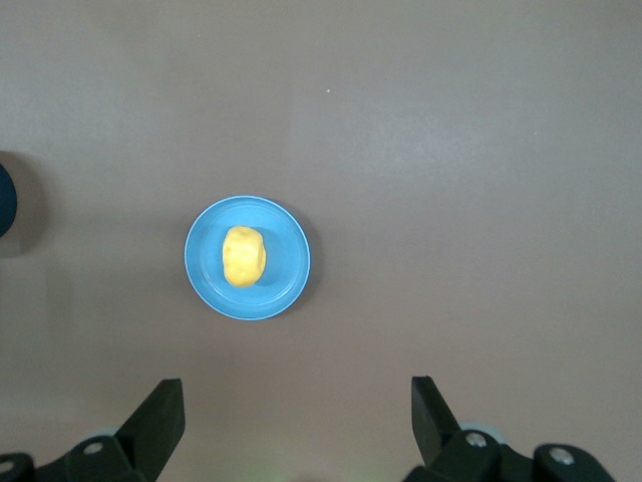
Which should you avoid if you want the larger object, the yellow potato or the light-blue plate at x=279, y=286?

the yellow potato

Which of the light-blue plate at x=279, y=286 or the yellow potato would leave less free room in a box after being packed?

the light-blue plate

